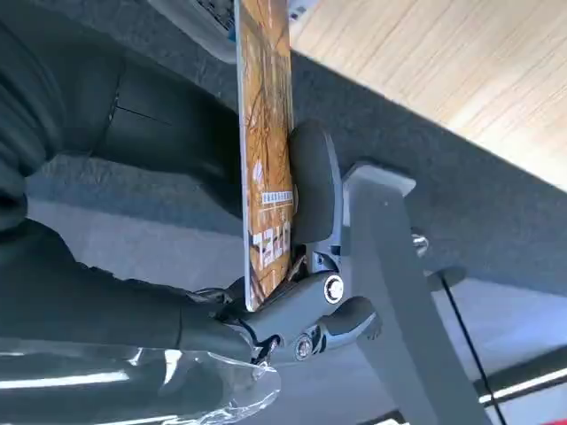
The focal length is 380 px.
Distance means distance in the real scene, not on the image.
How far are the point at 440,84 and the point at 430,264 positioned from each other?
198.8 centimetres

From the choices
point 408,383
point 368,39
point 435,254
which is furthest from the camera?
point 435,254

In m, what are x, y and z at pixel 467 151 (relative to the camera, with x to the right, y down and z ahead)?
(0.657, -0.217, 1.349)

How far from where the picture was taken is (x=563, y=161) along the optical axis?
26.1 cm

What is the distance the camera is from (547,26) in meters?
0.178

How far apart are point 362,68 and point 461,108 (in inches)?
2.71

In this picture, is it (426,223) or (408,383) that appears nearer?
(408,383)

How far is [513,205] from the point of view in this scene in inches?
66.88

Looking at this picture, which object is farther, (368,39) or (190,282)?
(190,282)

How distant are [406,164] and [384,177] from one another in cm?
9.1

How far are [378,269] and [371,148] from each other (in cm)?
40.0

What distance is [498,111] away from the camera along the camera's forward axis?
0.711 feet

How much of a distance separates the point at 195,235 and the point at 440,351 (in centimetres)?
97.8

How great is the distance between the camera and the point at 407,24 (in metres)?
0.167

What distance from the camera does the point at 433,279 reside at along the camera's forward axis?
215.9 centimetres

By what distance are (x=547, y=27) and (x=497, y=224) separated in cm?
187.2

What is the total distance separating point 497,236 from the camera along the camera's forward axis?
6.268 feet

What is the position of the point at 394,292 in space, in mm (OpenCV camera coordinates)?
(329, 237, 1124)

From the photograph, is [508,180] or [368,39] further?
[508,180]

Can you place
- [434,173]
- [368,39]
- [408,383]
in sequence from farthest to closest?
[434,173] > [408,383] > [368,39]

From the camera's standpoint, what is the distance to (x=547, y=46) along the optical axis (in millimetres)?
187

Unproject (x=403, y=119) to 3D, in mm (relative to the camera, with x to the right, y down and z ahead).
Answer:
(371, -289, 1175)

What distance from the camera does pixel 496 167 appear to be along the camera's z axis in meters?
1.447
